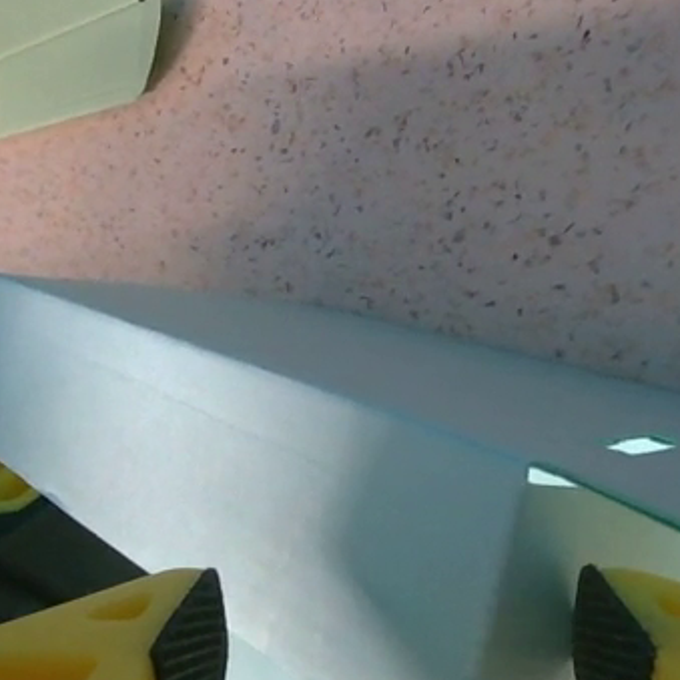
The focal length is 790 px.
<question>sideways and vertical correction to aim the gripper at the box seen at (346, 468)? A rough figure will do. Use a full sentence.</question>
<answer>Getting the TCP in line with the box seen at (346, 468) takes 7 mm to the left and 11 mm up.</answer>
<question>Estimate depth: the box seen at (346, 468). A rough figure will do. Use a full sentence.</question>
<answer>In this image, the depth of the box seen at (346, 468) is roughly 100 mm.</answer>
